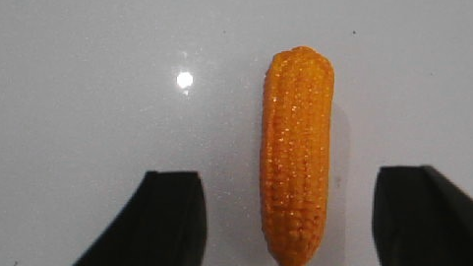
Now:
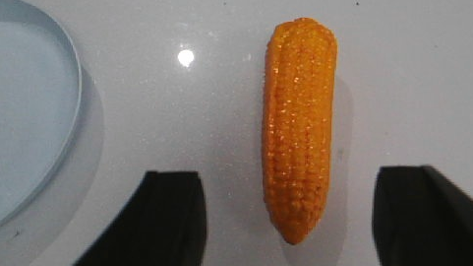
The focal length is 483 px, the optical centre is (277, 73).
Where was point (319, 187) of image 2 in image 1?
[316, 216]
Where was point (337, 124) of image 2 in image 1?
[335, 152]
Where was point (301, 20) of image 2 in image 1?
[299, 49]
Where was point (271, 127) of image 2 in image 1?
[270, 156]
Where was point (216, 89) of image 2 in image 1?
[215, 117]
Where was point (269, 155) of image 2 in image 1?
[267, 183]
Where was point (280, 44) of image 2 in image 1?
[278, 73]
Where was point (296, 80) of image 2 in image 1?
[294, 108]
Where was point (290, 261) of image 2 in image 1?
out of view
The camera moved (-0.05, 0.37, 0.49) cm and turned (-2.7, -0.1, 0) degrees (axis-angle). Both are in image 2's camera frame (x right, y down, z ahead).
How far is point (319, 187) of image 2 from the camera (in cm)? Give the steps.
In image 1: (316, 216)
Lens distortion: small
Corrected for the turn = (316, 216) rotated by (2.7, 0.1, 0) degrees = (316, 192)
Parallax in y = 192 - 187 = 5 px, too small to triangulate
Depth by eye: about 26.2 cm
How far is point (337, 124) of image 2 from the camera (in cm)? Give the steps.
In image 1: (335, 152)
Lens distortion: small
Corrected for the turn = (335, 152) rotated by (2.7, 0.1, 0) degrees = (335, 129)
Parallax in y = 129 - 124 = 5 px, too small to triangulate
Depth by eye: about 31.3 cm
